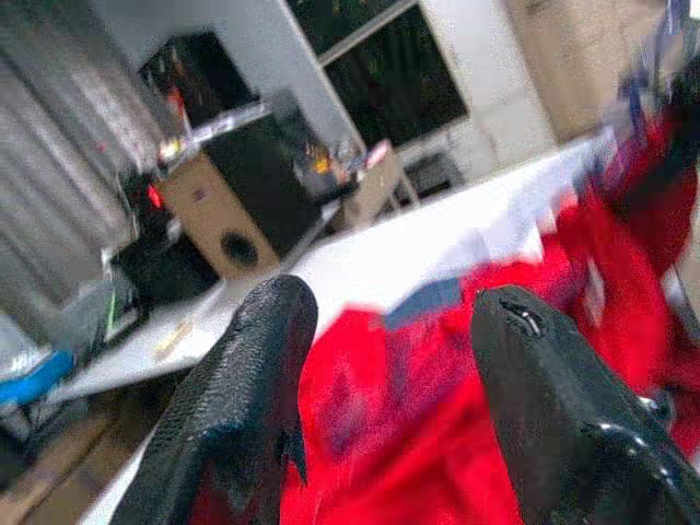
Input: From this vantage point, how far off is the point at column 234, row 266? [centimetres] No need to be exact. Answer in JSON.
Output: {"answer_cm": 120}
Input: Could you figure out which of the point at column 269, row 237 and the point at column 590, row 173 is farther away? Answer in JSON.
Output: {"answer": "point at column 269, row 237"}
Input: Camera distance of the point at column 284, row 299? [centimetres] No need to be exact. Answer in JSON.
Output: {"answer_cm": 9}
